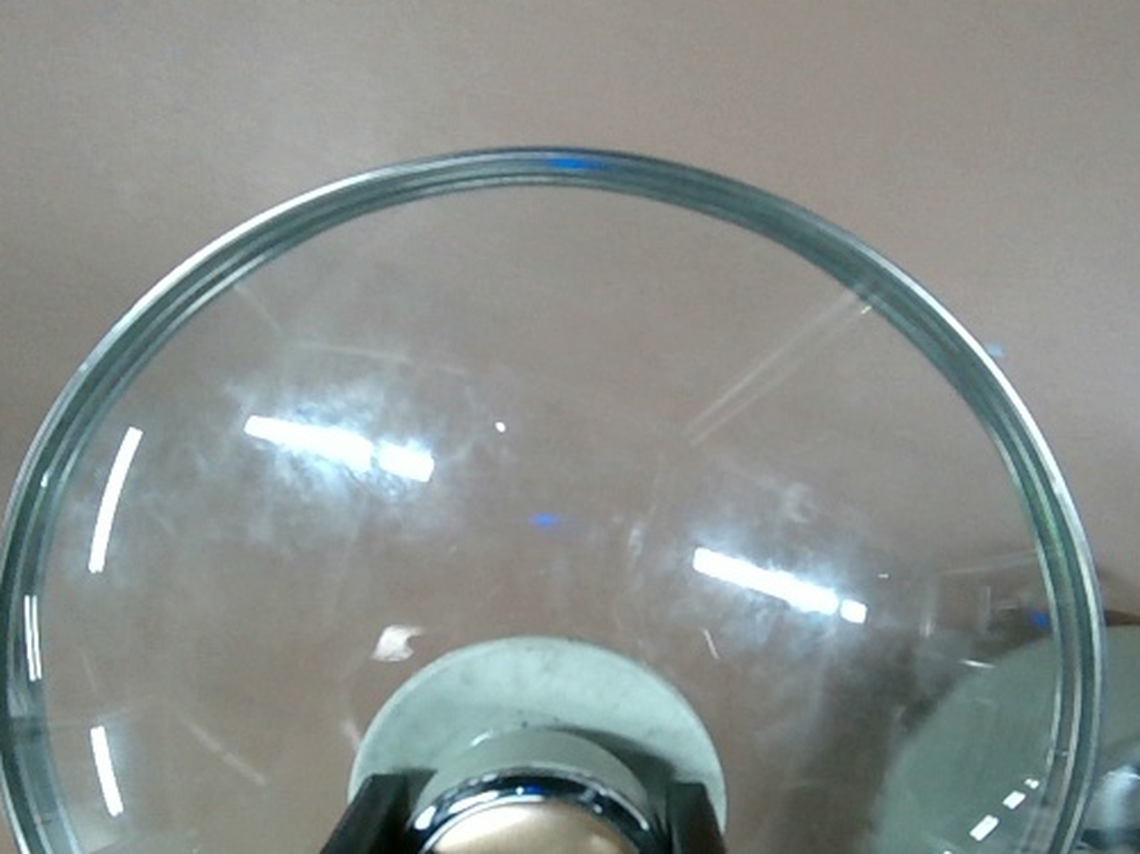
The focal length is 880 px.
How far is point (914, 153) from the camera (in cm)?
44.6
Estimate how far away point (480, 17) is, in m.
0.449
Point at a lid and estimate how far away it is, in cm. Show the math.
Location: (223, 478)
Opposite edges: (7, 525), (1087, 560)
Size in pixels = √((1087 - 7)² + (560 - 525)²) = 1081 px
Actual size ≈ 23.7 cm
Depth = focal length × actual size / size in pixels = 880 × 23.7 / 1081 = 19.3 cm
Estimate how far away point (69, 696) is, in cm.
20.3
